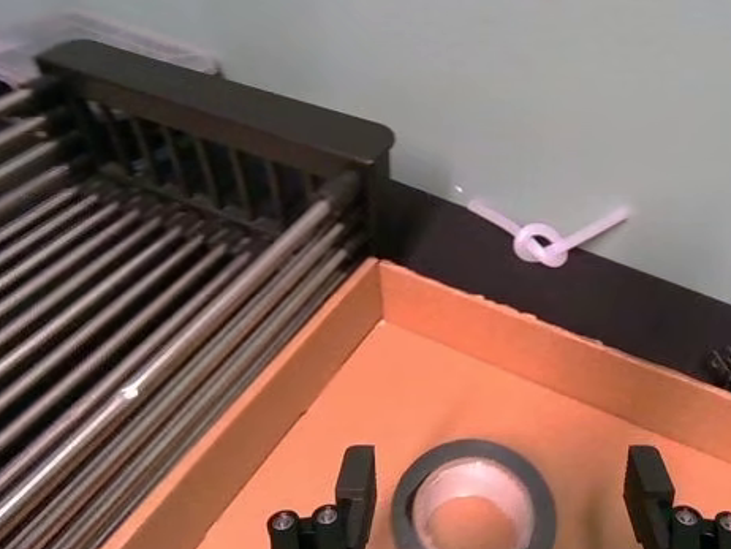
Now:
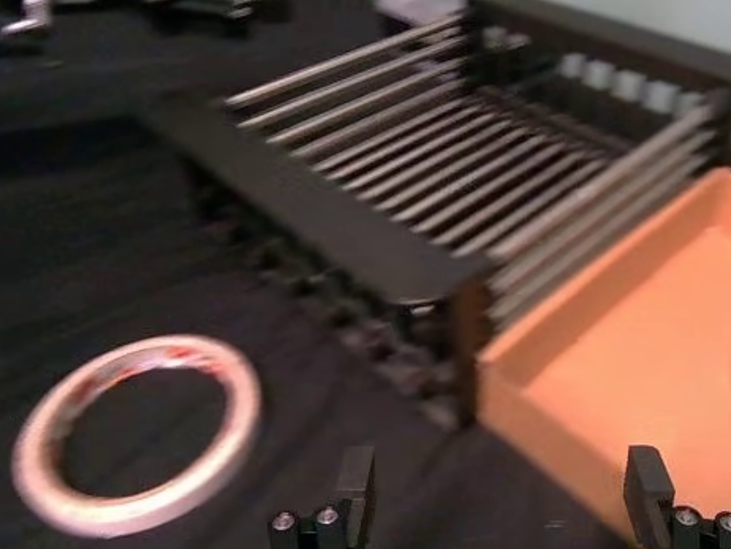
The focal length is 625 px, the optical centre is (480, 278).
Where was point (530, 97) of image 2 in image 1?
[160, 176]
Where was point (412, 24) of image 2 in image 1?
[9, 84]
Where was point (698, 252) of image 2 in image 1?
[367, 357]
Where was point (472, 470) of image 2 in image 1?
out of view
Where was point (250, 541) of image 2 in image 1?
out of view
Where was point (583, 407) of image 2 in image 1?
out of view
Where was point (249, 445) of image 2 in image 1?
out of view
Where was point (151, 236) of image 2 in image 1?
out of view
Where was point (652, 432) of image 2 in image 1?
out of view
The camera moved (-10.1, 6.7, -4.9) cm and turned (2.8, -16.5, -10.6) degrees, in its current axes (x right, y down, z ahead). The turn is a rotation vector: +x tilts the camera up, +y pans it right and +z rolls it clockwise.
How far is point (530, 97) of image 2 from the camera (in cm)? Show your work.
In image 1: (160, 176)
Lens distortion: small
Without the rotation = (160, 176) rotated by (-2.8, 16.5, 10.6) degrees = (382, 179)
Parallax in x = 382 - 530 = -148 px
Pixels from centre = 382 - 480 = -98 px
Depth = (focal length * move right - pixels from centre * move ahead) / parallax = (625 * (-10.1) - (-98) * (-4.9)) / (-148) = (-6312.5 - 480.2) / (-148) = -6792.7 / (-148) = 45.9 cm
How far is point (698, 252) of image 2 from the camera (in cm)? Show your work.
In image 1: (367, 357)
Lens distortion: small
Without the rotation = (367, 357) rotated by (-2.8, 16.5, 10.6) degrees = (532, 382)
Parallax in x = 532 - 698 = -166 px
Pixels from centre = 532 - 480 = 52 px
Depth = (focal length * move right - pixels from centre * move ahead) / parallax = (625 * (-10.1) - 52 * (-4.9)) / (-166) = (-6312.5 - (-254.8)) / (-166) = -6057.7 / (-166) = 36.5 cm
